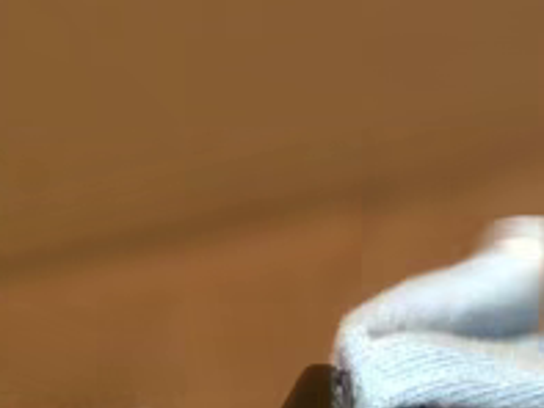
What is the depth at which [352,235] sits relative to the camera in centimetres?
79.3

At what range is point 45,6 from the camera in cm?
65.6

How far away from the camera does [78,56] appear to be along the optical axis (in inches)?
27.31

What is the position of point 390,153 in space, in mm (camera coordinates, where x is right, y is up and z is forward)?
(104, 45, 771)

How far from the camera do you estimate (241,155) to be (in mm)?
777

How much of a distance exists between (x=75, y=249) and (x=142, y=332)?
126mm

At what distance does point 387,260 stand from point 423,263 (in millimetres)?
31

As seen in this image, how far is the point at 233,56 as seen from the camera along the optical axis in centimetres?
69.1

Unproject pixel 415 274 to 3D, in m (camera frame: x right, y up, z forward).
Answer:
(0.120, -0.057, 0.746)

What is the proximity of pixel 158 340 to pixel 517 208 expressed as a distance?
323mm

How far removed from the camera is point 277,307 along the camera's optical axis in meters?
0.770

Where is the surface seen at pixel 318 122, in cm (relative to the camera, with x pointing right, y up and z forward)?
(4.1, 6.9, 74.6)

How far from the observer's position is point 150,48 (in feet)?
2.248

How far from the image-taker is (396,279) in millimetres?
748

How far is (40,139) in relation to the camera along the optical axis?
2.512 ft
